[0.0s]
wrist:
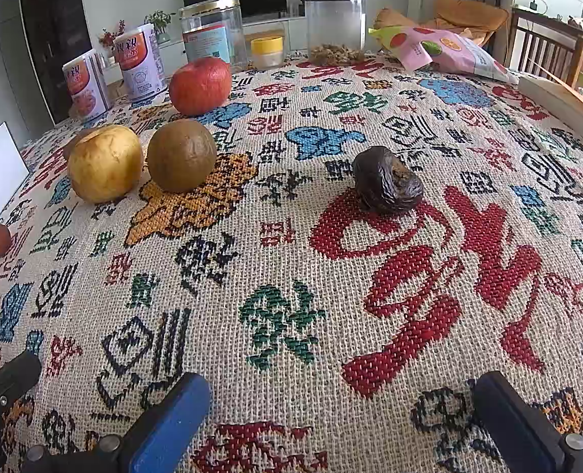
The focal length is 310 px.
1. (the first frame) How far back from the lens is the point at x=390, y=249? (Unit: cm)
14.2 centimetres
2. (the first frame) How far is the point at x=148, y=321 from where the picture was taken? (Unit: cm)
13.3 centimetres
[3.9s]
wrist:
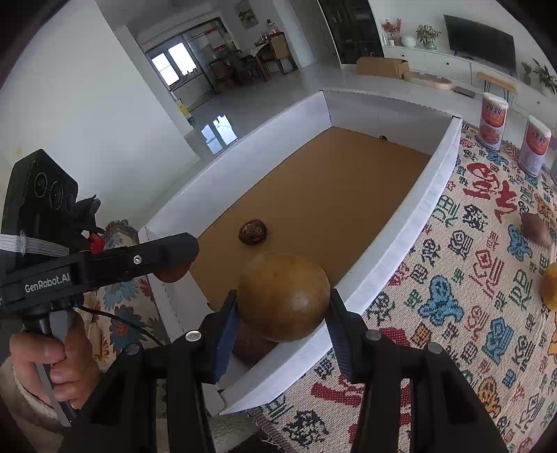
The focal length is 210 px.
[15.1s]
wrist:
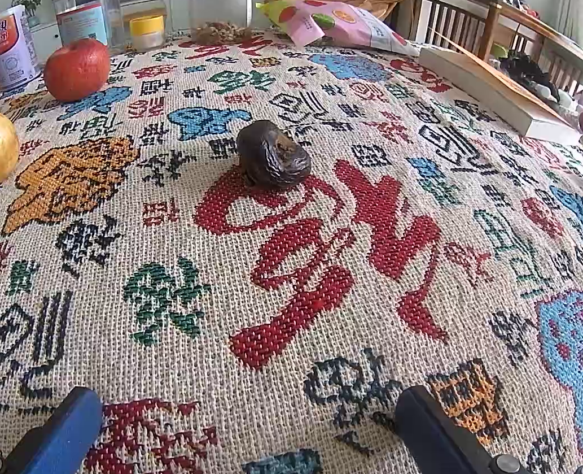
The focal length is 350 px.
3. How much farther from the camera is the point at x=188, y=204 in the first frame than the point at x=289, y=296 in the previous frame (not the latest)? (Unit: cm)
9.7 centimetres
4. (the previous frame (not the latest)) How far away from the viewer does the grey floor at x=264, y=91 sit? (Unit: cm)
259.8 centimetres
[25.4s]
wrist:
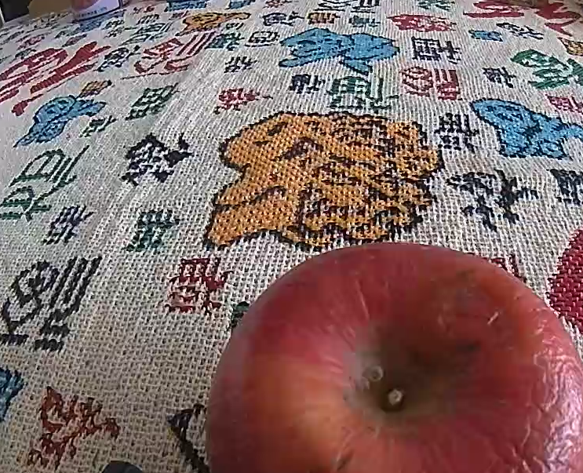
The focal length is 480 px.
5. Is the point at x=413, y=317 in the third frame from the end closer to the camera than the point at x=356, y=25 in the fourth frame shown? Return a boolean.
true
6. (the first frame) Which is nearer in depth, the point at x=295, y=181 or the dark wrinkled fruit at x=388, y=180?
the dark wrinkled fruit at x=388, y=180
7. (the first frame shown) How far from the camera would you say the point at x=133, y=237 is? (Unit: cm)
17.6 centimetres
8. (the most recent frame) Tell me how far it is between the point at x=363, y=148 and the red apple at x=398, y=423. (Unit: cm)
14.3 centimetres
